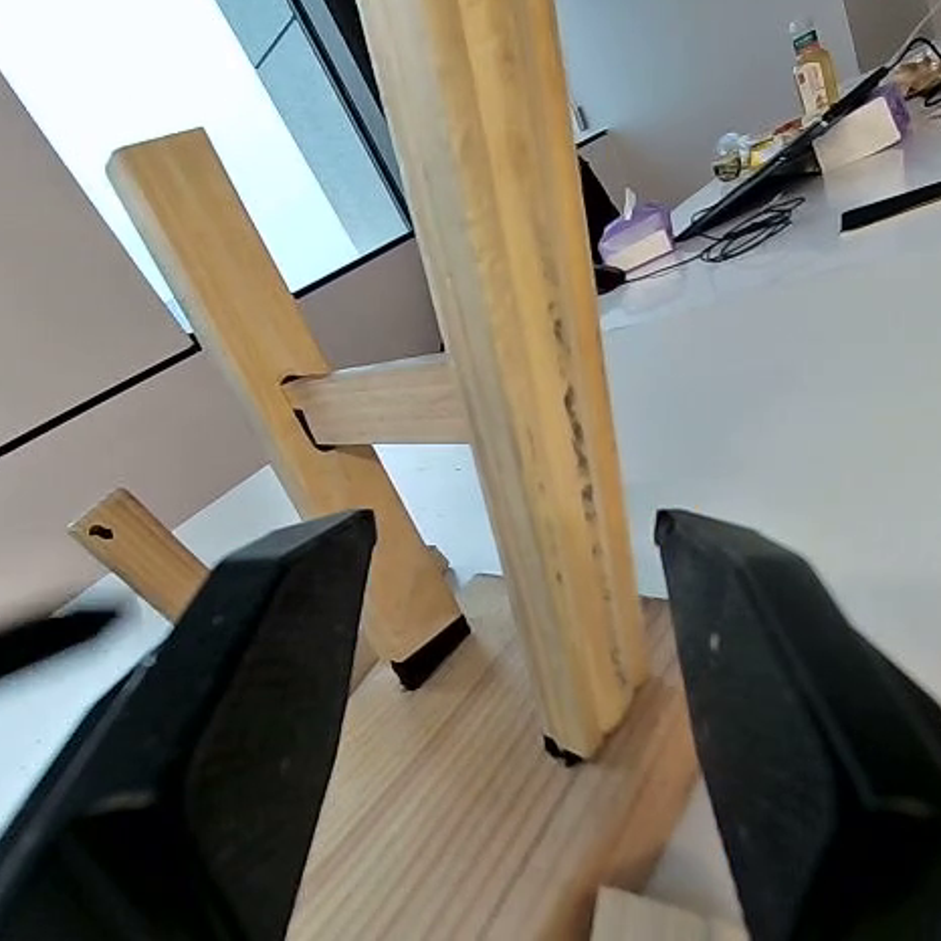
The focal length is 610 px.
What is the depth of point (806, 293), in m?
0.478
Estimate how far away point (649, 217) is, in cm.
85.5
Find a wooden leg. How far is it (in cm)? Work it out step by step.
Position in the image: (174, 188)
Edges: (150, 143), (427, 659)
Size in the image = sqrt((427 - 150)^2 + (659 - 143)^2) = 586 px
True size ≈ 21.2 cm
Distance from the camera = focal length * true size / size in the image = 610 * 21.2 / 586 = 22.1 cm
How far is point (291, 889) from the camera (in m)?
0.072
